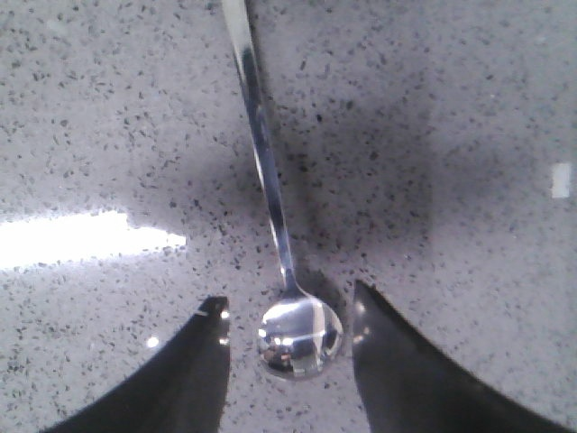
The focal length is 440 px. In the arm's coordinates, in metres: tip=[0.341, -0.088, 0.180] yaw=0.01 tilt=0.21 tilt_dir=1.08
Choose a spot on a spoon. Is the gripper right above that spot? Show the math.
Spoon: at (301, 329)
Where the gripper would land: (278, 254)
Error right in the picture ~ 0.010 m
Error up in the picture ~ -0.034 m
Picture right, in the arm's axes = (cos(yaw), sin(yaw)) = (cos(0.01), sin(0.01)) = (1.000, 0.010)
Picture up, in the arm's axes = (-sin(yaw), cos(yaw)) = (-0.010, 1.000)
Move = error right * picture right + error up * picture up = 0.010 * (1.000, 0.010) + (-0.034) * (-0.010, 1.000) = (0.010, -0.034) m
New position = tip + move = (0.341, -0.088) + (0.010, -0.034) = (0.351, -0.122) m
Distance to move = sqrt(0.010**2 + (-0.034)**2) = 0.035 m
Lined up (within 0.02 m)? 0.035 >= 0.02, so no
